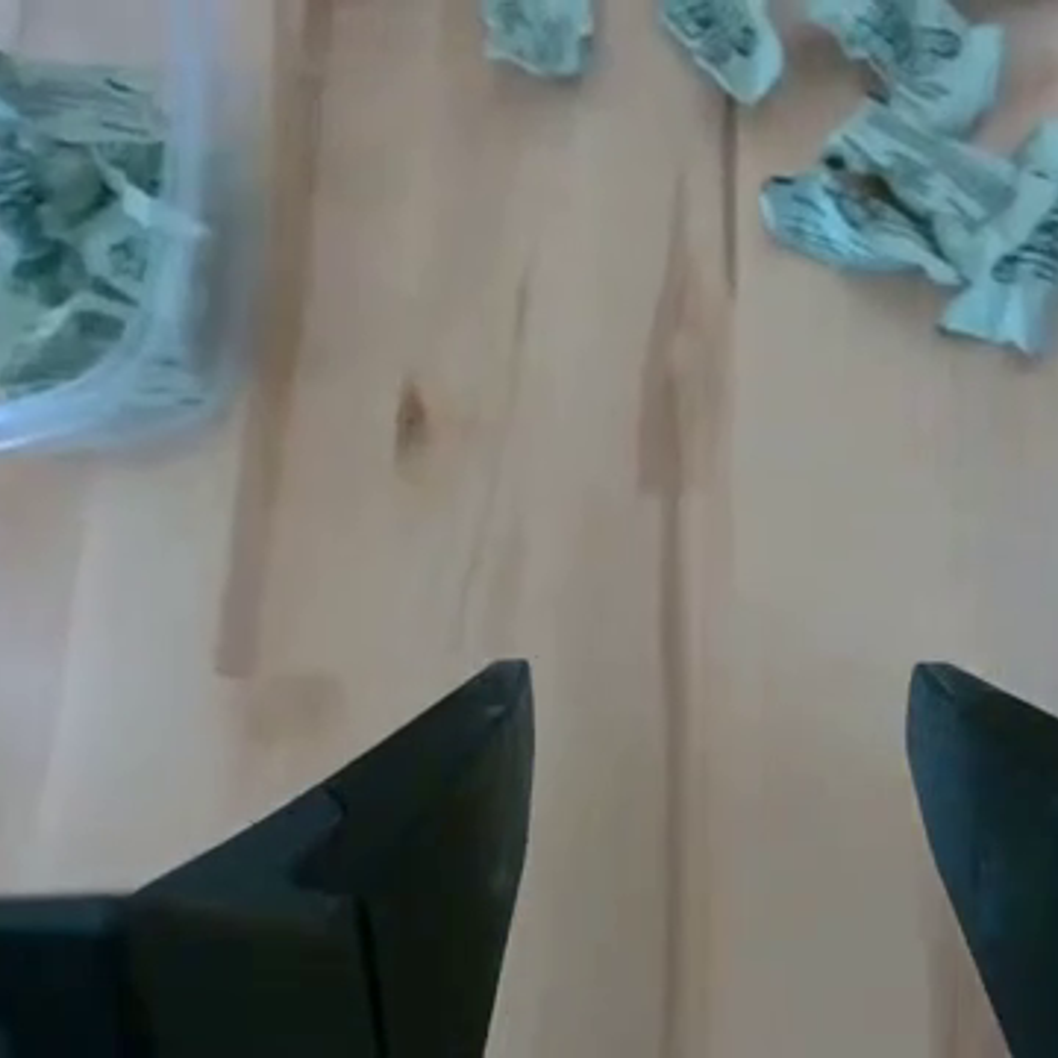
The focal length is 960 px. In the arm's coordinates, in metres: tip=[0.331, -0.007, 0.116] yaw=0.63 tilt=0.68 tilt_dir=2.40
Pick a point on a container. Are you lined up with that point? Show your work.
Container: pixel (24, 251)
Going straight down, the gripper lands at: (760, 773)
Offset right in the image ≈ -0.178 m
Offset up in the image ≈ 0.127 m
Image right, in the arm's axes = (cos(yaw), sin(yaw)) = (cos(0.63), sin(0.63)) = (0.808, 0.589)
Image up, in the arm's axes = (-sin(yaw), cos(yaw)) = (-0.589, 0.808)
Move = offset right × image right + offset up × image up = -0.178 × (0.808, 0.589) + 0.127 × (-0.589, 0.808) = (-0.219, -0.002) m
Goal = tip + move = (0.331, -0.007) + (-0.219, -0.002) = (0.112, -0.009) m
Length of the move = √((-0.219)² + (-0.002)²) = 0.219 m
Lined up (within 0.02 m)? 0.219 ≥ 0.02, so no
